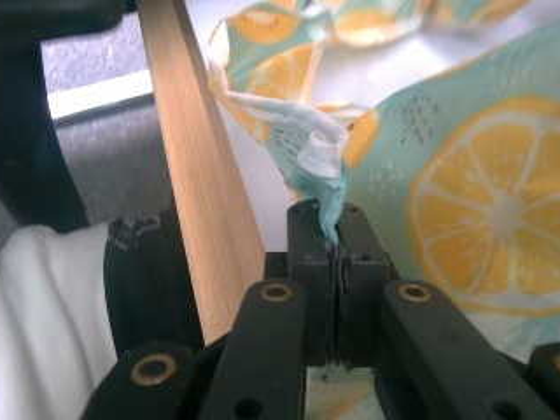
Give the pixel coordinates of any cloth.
(322, 165)

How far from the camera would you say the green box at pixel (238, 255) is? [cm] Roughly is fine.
No green box in this image.

